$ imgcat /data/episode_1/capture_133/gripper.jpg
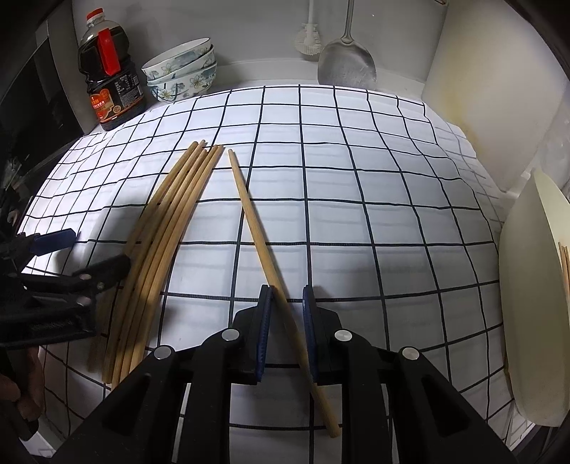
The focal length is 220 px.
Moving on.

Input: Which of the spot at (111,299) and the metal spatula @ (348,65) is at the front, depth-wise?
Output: The closer one is the spot at (111,299).
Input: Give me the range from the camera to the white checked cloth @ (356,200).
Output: 6.6 inches from the camera.
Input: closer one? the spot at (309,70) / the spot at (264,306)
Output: The spot at (264,306) is closer to the camera.
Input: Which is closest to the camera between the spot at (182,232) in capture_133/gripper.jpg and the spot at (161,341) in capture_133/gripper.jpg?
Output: The spot at (161,341) in capture_133/gripper.jpg sits closer.
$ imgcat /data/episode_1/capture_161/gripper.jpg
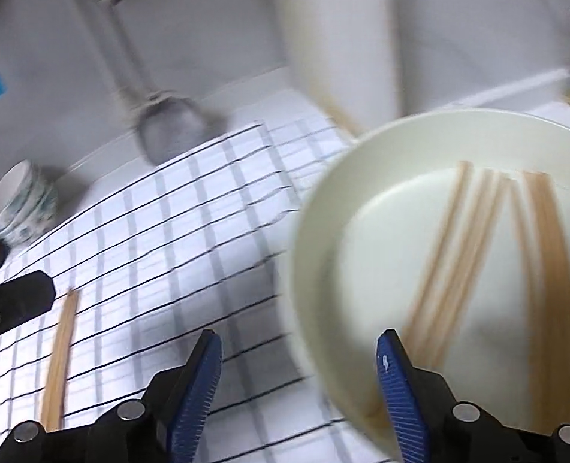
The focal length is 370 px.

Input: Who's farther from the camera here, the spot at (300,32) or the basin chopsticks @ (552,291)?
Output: Farther: the spot at (300,32)
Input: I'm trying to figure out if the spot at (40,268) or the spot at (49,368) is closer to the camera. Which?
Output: The spot at (49,368) is the nearer one.
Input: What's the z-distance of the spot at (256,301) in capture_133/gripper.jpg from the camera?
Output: The spot at (256,301) in capture_133/gripper.jpg sits about 5.0 inches away.
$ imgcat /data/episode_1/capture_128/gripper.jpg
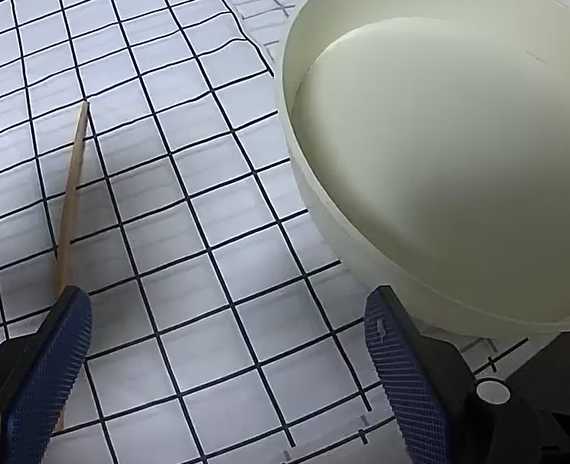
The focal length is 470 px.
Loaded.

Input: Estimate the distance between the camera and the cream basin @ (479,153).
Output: It's about 12.0 inches away.
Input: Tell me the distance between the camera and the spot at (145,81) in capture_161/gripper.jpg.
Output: Somewhere near 17.2 inches.
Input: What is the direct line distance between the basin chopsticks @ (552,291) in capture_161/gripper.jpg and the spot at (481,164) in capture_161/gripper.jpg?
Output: My estimate is 5.4 inches.
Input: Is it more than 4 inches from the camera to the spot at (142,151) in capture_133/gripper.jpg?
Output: yes
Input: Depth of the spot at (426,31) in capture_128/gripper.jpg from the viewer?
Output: Looks like 13.7 inches.
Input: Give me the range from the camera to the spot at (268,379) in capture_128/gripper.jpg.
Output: Maybe 10.1 inches.
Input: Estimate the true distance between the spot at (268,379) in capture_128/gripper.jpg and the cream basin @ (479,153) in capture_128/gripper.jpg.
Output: The distance is about 8.0 inches.
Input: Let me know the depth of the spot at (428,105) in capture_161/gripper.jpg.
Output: 13.7 inches from the camera.
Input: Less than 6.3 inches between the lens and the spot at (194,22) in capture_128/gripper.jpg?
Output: no
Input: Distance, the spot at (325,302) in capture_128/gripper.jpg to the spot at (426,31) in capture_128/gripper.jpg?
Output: Around 9.2 inches.
